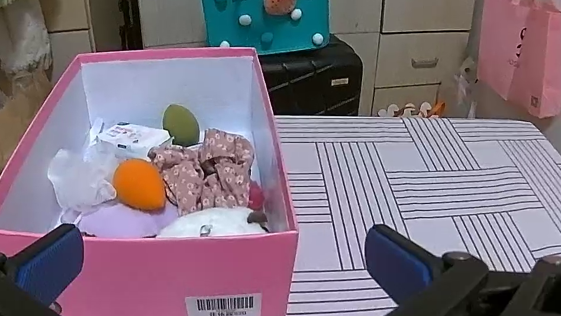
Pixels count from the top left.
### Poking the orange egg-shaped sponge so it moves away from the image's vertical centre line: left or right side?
right

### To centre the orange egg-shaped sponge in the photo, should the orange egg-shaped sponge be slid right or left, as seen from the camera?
right

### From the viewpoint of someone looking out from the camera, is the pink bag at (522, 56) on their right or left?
right

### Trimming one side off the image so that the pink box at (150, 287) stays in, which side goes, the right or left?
right

